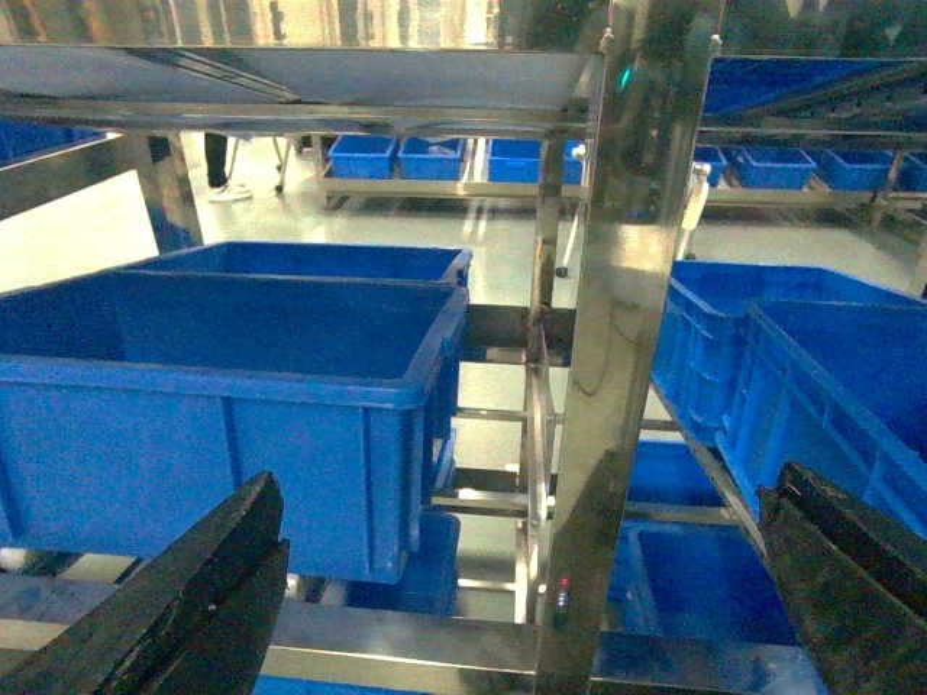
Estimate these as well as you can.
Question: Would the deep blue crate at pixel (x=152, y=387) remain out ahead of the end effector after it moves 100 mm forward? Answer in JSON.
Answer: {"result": true}

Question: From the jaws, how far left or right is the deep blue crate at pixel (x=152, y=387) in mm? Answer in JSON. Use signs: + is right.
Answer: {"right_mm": -229}

